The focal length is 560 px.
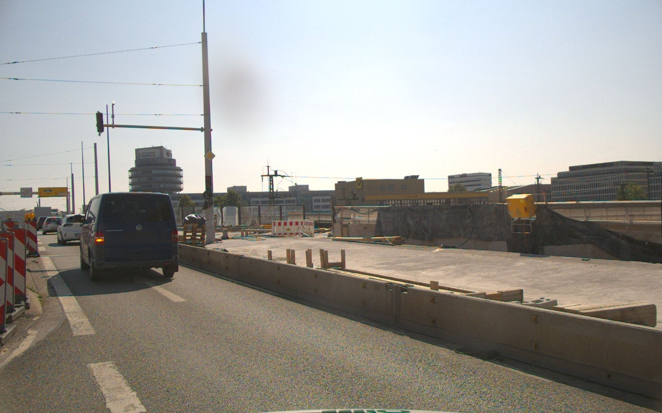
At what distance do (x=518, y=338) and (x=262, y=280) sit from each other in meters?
6.59

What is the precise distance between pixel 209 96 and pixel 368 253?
44.1ft

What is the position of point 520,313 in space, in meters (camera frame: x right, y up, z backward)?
(1.88, -1.07, -5.68)

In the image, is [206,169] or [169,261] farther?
[206,169]

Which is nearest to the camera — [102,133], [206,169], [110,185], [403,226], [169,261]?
[169,261]

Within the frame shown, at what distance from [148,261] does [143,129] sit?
15624 millimetres

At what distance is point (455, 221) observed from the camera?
790 inches

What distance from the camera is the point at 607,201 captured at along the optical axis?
49.5ft

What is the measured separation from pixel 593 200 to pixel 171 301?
11.7 m

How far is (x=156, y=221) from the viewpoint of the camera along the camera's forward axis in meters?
12.0

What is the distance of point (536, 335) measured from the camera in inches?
217

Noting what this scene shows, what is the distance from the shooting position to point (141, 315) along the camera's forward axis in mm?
8607

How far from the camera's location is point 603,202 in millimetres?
15193

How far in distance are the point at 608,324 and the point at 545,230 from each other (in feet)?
41.2

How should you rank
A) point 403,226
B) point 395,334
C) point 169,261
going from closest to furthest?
point 395,334 < point 169,261 < point 403,226

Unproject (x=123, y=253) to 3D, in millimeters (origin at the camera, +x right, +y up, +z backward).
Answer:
(-4478, -1006, -11686)

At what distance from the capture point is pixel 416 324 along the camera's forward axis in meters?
7.02

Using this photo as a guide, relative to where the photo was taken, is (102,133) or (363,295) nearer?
(363,295)

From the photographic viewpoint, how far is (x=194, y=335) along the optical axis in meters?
7.02

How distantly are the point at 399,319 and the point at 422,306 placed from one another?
1.63 feet

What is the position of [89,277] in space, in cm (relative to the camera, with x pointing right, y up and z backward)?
(-612, -177, -1378)

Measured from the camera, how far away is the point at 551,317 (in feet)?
17.6

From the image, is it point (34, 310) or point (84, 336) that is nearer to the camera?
point (84, 336)
